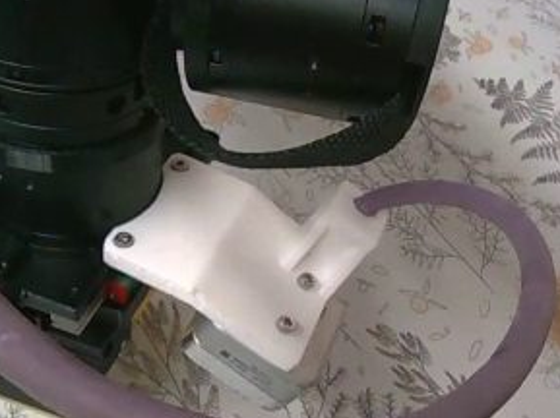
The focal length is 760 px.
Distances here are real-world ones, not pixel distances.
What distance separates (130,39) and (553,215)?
29.3 centimetres

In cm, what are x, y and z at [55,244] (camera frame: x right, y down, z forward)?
(-6.4, 1.1, 22.2)

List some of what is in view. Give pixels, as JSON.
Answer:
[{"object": "purple cable", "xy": [512, 366]}]

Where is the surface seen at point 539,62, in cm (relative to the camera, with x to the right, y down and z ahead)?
(16.8, -9.4, 48.8)

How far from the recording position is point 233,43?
173mm

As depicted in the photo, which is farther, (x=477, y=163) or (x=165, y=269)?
(x=477, y=163)

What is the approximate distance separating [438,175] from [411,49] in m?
0.255

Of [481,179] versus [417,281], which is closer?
[417,281]

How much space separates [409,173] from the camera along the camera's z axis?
0.415 m

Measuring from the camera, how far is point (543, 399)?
342mm

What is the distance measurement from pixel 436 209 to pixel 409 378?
102 mm

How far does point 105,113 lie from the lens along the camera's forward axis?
197mm

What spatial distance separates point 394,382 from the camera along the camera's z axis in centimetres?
33.7

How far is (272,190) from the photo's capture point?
1.294 feet

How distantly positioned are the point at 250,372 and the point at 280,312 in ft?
0.065

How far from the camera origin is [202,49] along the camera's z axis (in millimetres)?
175

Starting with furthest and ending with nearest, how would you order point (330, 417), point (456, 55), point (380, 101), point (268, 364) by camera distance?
point (456, 55) → point (330, 417) → point (268, 364) → point (380, 101)

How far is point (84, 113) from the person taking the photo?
0.194 metres
